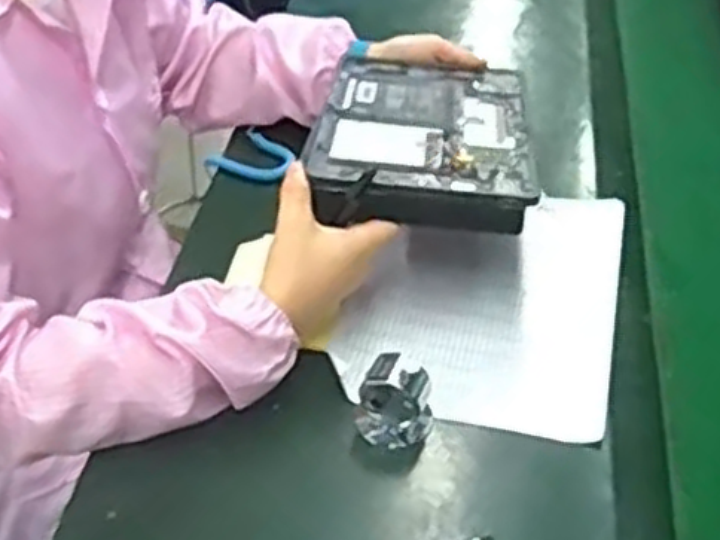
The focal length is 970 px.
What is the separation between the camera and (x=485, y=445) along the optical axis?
2.159 ft

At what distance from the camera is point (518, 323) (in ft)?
2.517

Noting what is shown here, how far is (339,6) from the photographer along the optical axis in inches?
51.63

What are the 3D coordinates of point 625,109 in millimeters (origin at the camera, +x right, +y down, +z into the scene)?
(277, -163, 1031)

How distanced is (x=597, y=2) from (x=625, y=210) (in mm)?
479

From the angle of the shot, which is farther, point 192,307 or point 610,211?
point 610,211

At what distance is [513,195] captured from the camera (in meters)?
0.710

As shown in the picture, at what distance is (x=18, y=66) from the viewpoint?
2.353 feet

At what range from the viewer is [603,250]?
2.720ft

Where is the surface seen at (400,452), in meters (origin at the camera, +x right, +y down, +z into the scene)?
(0.029, 0.125, 0.653)

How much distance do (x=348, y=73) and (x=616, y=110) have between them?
0.991ft

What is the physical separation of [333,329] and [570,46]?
21.79 inches

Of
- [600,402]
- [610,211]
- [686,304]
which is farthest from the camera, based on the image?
[610,211]

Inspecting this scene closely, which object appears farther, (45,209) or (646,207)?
(646,207)

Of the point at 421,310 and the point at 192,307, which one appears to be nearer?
the point at 192,307

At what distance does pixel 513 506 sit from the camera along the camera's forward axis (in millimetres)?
616

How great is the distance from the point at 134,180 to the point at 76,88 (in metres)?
0.091

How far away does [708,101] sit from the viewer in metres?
1.134

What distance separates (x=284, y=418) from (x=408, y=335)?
12.5 cm

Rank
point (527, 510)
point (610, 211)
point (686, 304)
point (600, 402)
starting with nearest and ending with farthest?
point (527, 510) → point (600, 402) → point (686, 304) → point (610, 211)

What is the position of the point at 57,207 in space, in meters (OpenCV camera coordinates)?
(-0.224, -0.044, 0.746)

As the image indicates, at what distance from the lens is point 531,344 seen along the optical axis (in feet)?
2.457

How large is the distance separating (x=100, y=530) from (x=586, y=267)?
44.2cm
